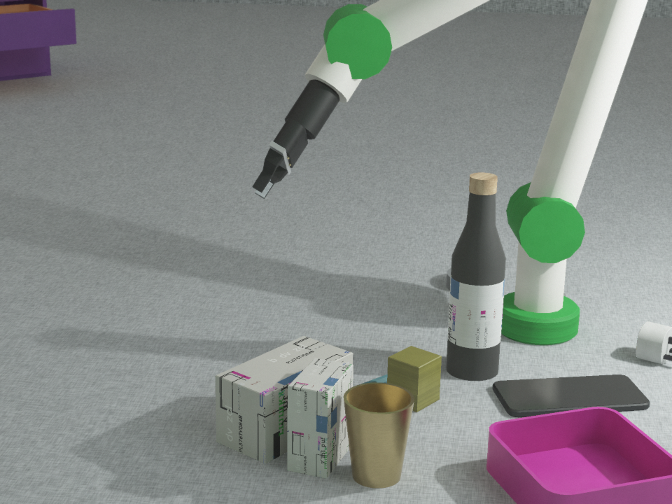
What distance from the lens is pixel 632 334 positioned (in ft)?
4.838

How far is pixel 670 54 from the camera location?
3415mm

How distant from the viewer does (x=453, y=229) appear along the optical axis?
1862 millimetres

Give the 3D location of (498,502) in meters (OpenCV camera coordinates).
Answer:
(0.149, 0.231, 1.098)

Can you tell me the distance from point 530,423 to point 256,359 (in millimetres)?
281

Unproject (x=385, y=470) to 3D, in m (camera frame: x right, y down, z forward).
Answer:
(0.046, 0.203, 1.110)

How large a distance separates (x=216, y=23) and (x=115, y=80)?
0.973 meters

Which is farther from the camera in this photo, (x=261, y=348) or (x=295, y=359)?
(x=261, y=348)

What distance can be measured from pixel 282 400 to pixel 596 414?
12.39 inches

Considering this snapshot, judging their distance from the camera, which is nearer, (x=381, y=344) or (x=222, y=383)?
(x=222, y=383)

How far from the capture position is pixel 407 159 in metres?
2.257

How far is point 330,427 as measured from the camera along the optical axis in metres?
1.123

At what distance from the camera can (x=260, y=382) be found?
115.8 cm

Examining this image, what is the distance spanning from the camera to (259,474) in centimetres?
113.9

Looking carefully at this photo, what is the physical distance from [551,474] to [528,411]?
0.125 meters

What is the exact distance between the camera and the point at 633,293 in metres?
1.609

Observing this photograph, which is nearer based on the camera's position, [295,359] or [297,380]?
[297,380]
